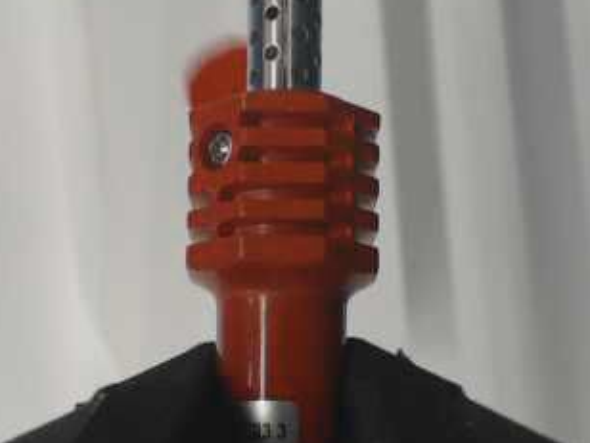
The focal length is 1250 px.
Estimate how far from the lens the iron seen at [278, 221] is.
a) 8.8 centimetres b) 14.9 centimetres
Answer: b
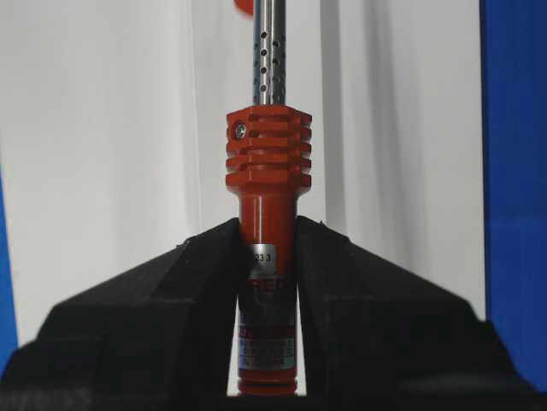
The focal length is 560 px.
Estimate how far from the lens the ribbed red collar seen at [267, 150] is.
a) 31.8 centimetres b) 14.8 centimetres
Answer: b
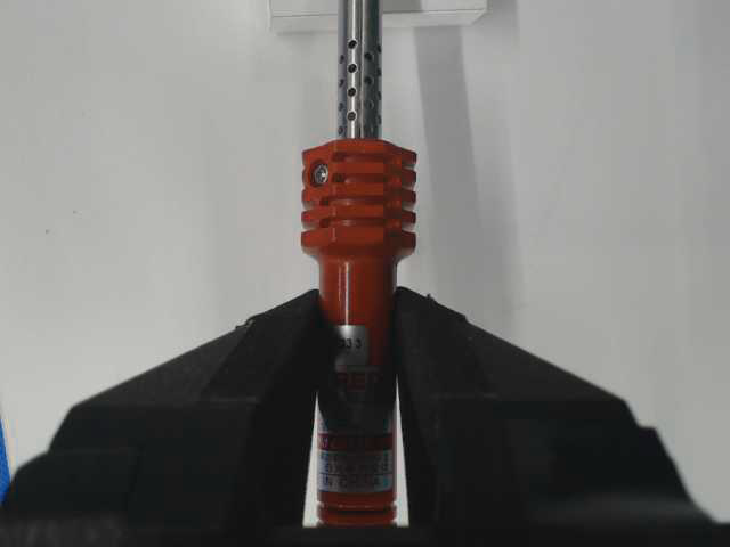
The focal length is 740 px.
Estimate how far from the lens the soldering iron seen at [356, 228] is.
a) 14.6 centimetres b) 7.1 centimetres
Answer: a
